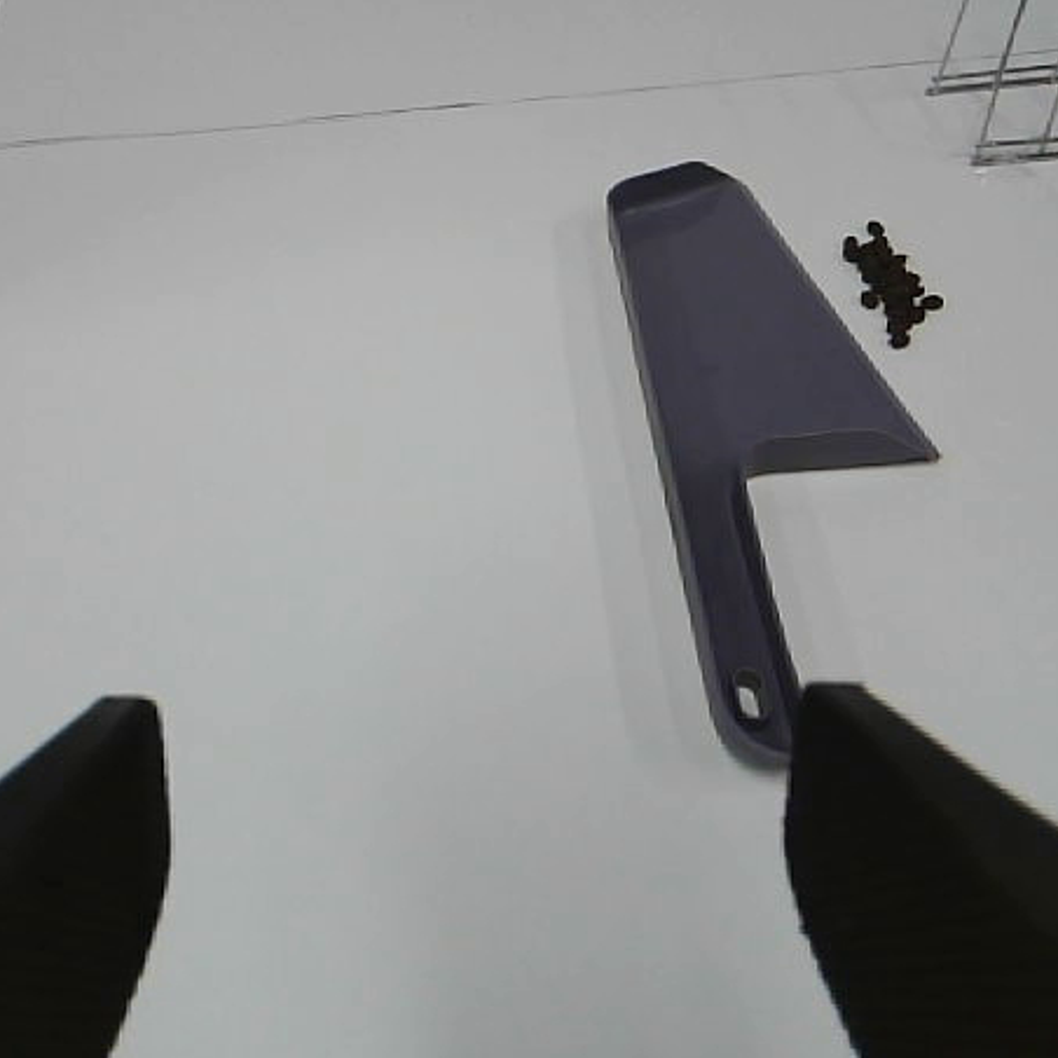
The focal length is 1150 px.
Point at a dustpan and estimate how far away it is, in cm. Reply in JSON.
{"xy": [757, 380], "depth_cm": 50.3}
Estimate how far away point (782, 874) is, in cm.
36.3
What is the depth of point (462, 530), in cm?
45.5
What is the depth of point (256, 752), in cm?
39.7
